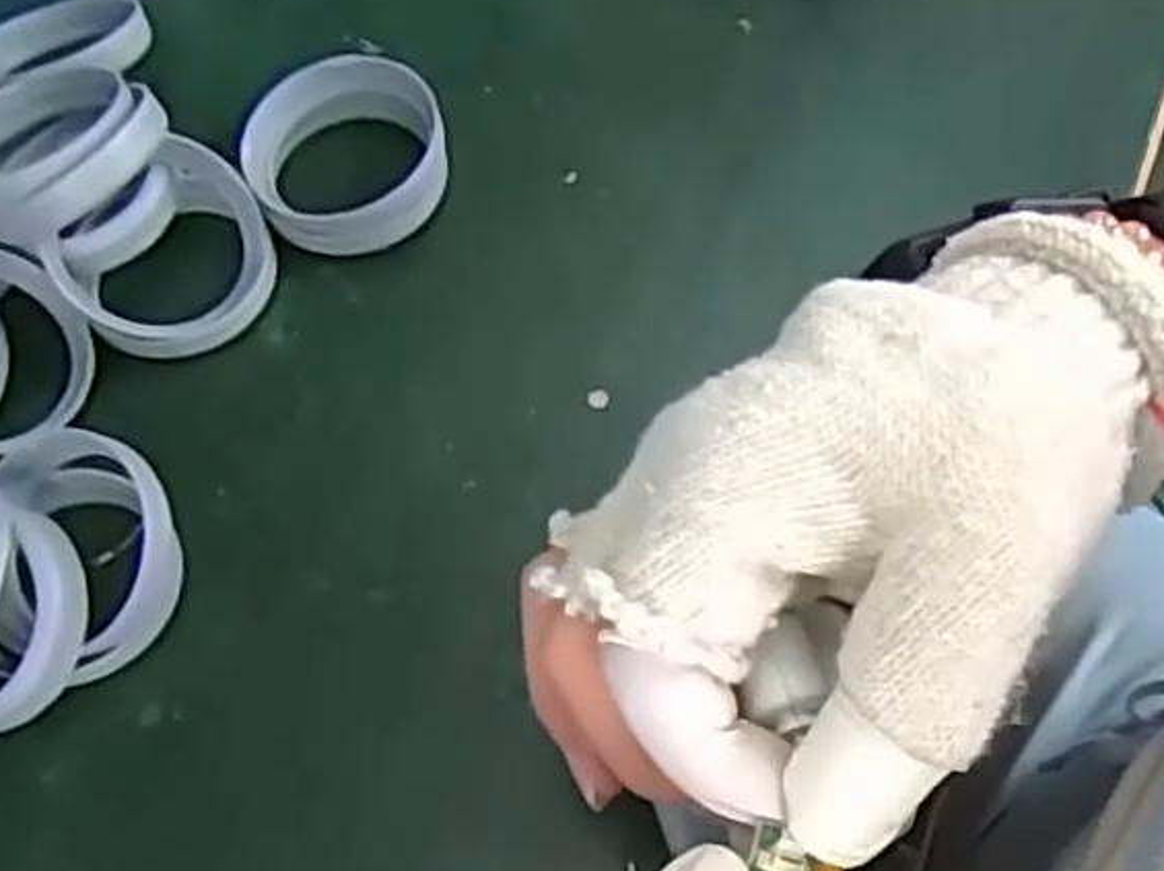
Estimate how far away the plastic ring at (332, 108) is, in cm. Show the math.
Endpoints: (238, 158), (449, 158)
Actual span ≈ 6.4 cm
Span in the image = 449 − 238 = 211 px
Focal length ≈ 1260 px
Depth = focal length × actual span / span in the image = 1260 × 6.4 / 211 = 38.2 cm
